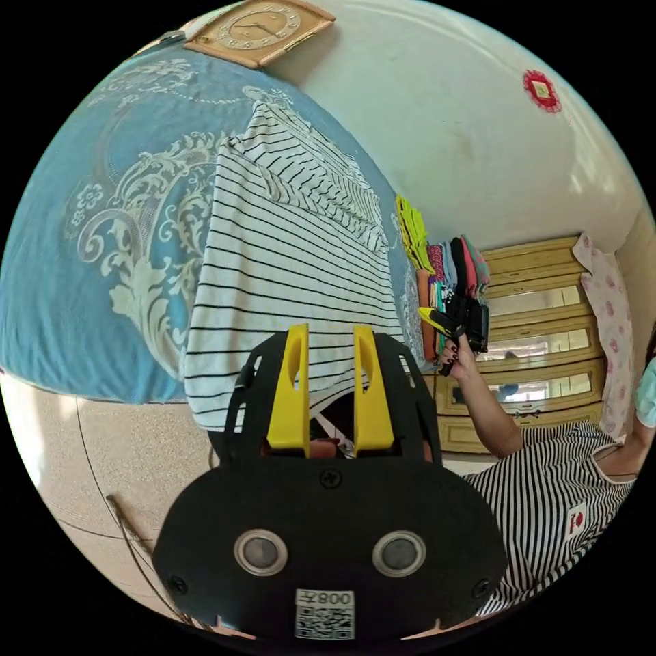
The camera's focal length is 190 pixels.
Out of pixel x=288, y=319 and pixel x=457, y=222, which one is the farther away? pixel x=457, y=222
Please give distance of pixel x=501, y=316 from pixel x=398, y=234. (in inches) Just the number. 83.3
How far is pixel x=303, y=296 from where the picture was taken? (in inches) Just the number. 19.1
